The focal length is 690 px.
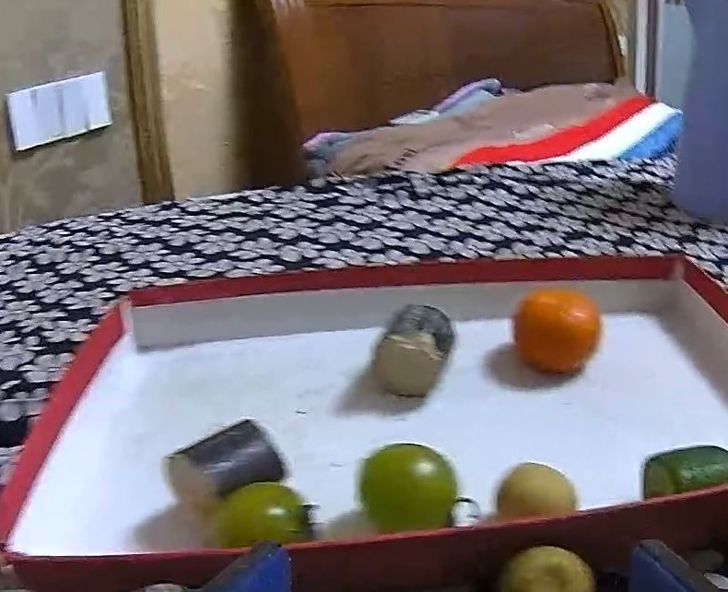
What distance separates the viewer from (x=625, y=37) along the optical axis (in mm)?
2838

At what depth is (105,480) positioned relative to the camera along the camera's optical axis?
271mm

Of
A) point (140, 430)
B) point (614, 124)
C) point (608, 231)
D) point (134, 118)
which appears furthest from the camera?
point (614, 124)

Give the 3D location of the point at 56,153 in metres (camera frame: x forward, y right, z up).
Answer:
(1.004, -0.489, 0.234)

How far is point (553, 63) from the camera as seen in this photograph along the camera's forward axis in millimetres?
2120

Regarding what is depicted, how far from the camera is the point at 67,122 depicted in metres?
1.00

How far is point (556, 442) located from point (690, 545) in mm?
79

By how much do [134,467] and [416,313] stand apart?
14.3 cm

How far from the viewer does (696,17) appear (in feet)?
1.80

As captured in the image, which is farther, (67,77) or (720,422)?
(67,77)

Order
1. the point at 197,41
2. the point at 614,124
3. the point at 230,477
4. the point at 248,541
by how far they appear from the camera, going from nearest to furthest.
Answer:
1. the point at 248,541
2. the point at 230,477
3. the point at 197,41
4. the point at 614,124

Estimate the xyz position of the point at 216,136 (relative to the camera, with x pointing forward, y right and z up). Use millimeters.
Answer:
(1293, -289, 311)

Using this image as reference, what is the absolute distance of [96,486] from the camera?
0.878 feet

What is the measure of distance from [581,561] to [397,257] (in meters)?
0.33

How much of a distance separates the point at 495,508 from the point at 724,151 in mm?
466

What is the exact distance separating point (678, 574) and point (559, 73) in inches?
89.32

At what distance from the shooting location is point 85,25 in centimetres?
99.1

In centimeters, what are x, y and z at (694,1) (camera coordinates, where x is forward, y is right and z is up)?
(54.8, 29.2, 28.5)

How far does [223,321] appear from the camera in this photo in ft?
1.22

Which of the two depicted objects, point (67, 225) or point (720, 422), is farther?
point (67, 225)

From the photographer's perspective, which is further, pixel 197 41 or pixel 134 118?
pixel 197 41

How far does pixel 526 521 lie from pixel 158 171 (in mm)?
1085

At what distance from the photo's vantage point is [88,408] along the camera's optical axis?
0.30 metres
